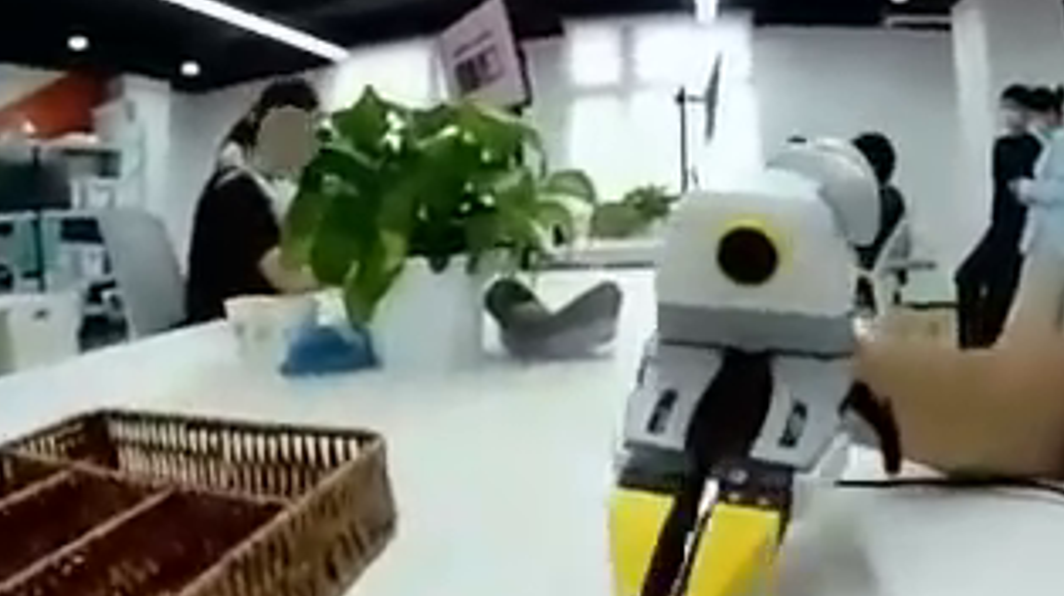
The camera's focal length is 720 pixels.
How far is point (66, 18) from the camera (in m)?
3.563
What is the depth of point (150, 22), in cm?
414.6
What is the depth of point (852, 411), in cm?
26.7
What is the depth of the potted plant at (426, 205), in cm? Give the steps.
Physical span ~ 25.9 cm
Edges: (347, 309), (498, 113)
Span in the image = sqrt((498 - 347)**2 + (309 - 113)**2) = 247 px
Distance from the camera = focal length * physical span / span in the image = 720 * 25.9 / 247 = 75.5 cm
